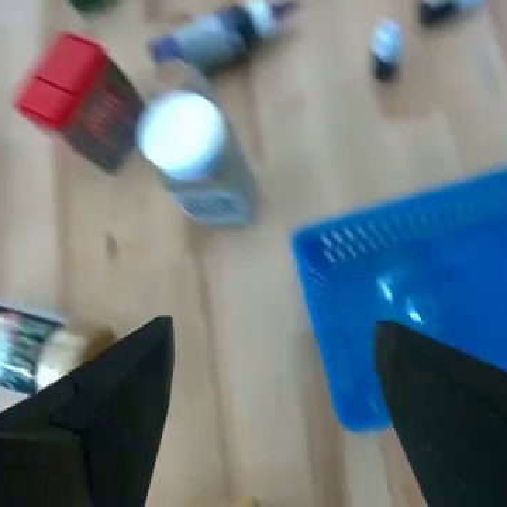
how far left-right is the container at pixel 475,261 relative to the hand
Roughly is fine. Use a full sentence.
Compared with the fingertips, the container at pixel 475,261 sits off to the side by 6 inches to the right.
How much reach is still needed along the approach axis to get level with the container at pixel 475,261? Roughly is fine. Use a full sentence.
Ignoring sideways offset, the container at pixel 475,261 is ahead of the fingertips along the tool axis by 7 inches.
